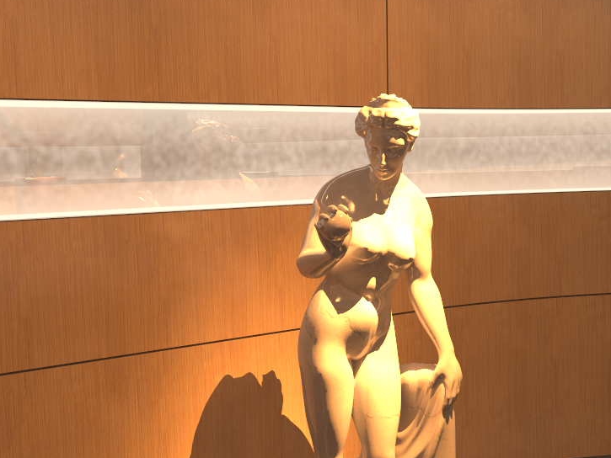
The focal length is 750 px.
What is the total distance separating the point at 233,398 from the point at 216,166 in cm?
92

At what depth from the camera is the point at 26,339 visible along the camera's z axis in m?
2.52

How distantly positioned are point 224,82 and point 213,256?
67 cm

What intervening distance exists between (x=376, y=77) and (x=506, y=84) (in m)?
0.72

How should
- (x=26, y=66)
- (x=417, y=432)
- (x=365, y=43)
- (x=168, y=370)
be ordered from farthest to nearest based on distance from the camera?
(x=365, y=43)
(x=168, y=370)
(x=417, y=432)
(x=26, y=66)

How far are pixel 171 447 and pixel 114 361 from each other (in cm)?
42

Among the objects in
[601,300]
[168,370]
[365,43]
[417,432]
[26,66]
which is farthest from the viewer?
[601,300]

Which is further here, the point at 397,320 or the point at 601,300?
the point at 601,300

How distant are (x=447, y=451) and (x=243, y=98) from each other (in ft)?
4.90

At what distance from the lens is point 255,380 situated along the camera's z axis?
9.86 feet

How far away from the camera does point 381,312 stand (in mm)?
2547

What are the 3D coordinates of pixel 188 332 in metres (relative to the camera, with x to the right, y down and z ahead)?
(-0.45, 0.40, 2.83)

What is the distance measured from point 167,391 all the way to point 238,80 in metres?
1.21

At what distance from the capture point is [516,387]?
146 inches

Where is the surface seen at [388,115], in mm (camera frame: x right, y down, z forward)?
(256, -353, 2329)

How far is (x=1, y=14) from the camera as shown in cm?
240

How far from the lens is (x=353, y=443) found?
10.8ft

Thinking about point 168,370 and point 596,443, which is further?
point 596,443

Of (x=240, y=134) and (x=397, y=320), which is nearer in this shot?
(x=240, y=134)

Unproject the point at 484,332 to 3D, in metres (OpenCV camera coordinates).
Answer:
(0.85, 0.50, 3.61)

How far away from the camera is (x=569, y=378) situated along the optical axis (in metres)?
3.78

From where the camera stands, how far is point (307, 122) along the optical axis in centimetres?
306

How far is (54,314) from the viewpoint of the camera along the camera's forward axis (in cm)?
256
